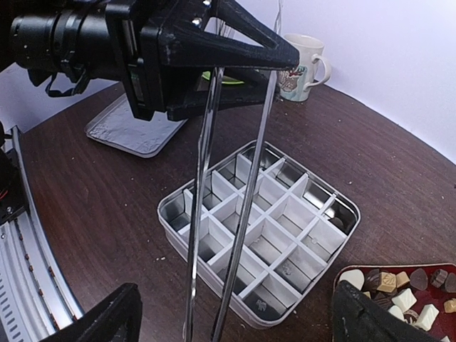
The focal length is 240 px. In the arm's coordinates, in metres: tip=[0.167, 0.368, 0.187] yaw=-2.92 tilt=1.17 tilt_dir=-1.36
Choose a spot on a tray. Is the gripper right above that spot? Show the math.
Tray: pixel (293, 242)
Going straight down, the gripper lands at: (231, 333)
Error right in the image ≈ 0.067 m
Error up in the image ≈ 0.087 m
Image right, in the arm's axes = (cos(yaw), sin(yaw)) = (cos(-2.92), sin(-2.92)) = (-0.976, -0.220)
Image up, in the arm's axes = (-sin(yaw), cos(yaw)) = (0.220, -0.976)
Move = error right × image right + error up × image up = 0.067 × (-0.976, -0.220) + 0.087 × (0.220, -0.976) = (-0.046, -0.100) m
Target = tip + move = (0.167, 0.368) + (-0.046, -0.100) = (0.121, 0.268) m
Length of the move = √((-0.046)² + (-0.100)²) = 0.110 m
Lined up (within 0.02 m)? 0.110 ≥ 0.02, so no
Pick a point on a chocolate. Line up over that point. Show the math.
Chocolate: pixel (418, 277)
Going straight down, the gripper lands at: (231, 333)
Error right in the image ≈ 0.251 m
Error up in the image ≈ 0.031 m
Image right, in the arm's axes = (cos(yaw), sin(yaw)) = (cos(-2.92), sin(-2.92)) = (-0.976, -0.220)
Image up, in the arm's axes = (-sin(yaw), cos(yaw)) = (0.220, -0.976)
Move = error right × image right + error up × image up = 0.251 × (-0.976, -0.220) + 0.031 × (0.220, -0.976) = (-0.238, -0.085) m
Target = tip + move = (0.167, 0.368) + (-0.238, -0.085) = (-0.071, 0.283) m
Length of the move = √((-0.238)² + (-0.085)²) = 0.253 m
Lined up before moving (within 0.02 m)? 0.253 ≥ 0.02, so no
